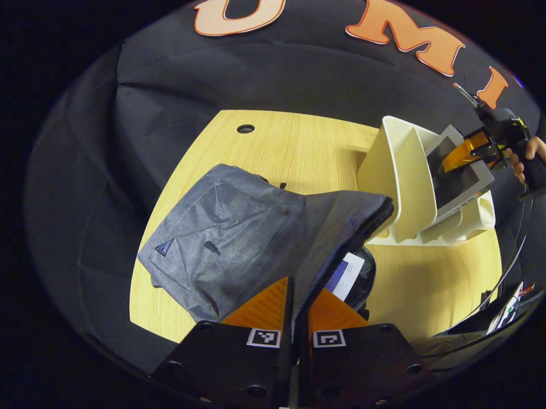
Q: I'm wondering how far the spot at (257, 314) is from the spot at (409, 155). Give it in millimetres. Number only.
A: 440
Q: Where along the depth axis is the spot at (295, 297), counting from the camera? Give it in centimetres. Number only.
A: 10.7
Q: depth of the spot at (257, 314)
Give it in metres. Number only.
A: 0.087
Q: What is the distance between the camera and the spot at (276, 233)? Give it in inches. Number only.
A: 12.3
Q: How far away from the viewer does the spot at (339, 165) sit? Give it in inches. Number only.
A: 18.4
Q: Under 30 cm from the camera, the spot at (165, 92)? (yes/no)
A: no
